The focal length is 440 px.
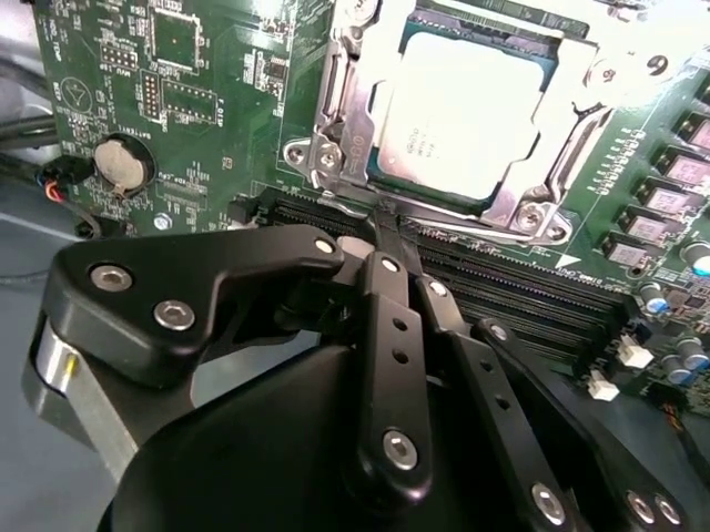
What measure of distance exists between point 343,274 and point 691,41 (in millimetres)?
108

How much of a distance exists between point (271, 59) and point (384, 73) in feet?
0.124

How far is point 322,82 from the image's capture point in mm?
134

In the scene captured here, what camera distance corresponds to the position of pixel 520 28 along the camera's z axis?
0.379 ft

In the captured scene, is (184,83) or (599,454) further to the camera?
(184,83)

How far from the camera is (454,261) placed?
0.163 m

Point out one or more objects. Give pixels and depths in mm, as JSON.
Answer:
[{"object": "cpu cover", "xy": [346, 111], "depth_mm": 136}]

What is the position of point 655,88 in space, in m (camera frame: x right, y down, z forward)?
(0.083, -0.049, 0.120)

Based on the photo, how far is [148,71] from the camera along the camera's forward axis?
0.148m

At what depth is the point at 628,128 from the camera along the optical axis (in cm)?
12.8

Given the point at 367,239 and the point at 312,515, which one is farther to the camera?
the point at 367,239

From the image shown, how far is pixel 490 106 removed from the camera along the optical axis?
125 millimetres

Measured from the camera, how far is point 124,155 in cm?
16.2

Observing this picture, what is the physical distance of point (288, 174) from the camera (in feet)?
0.523

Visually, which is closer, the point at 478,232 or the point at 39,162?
the point at 478,232

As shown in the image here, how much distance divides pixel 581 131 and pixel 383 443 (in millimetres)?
109

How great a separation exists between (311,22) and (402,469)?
4.83 inches

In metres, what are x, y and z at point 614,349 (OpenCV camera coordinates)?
(0.095, 0.031, 0.158)
